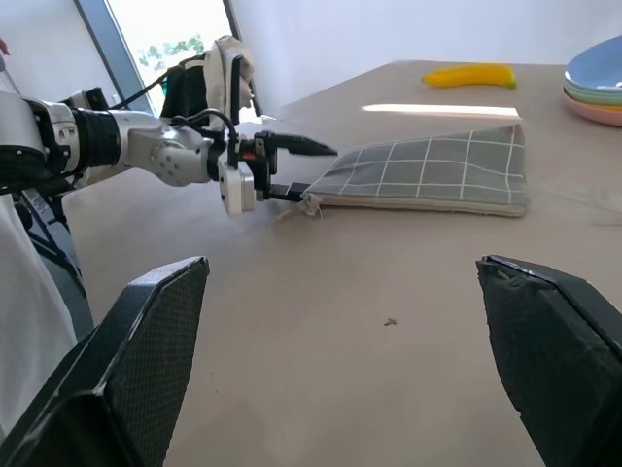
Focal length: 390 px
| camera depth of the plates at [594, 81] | 45.3cm. |
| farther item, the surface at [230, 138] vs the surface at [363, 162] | The surface at [363, 162]. |
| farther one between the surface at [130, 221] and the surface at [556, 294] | The surface at [130, 221]. |
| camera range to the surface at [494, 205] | 33.4cm. |
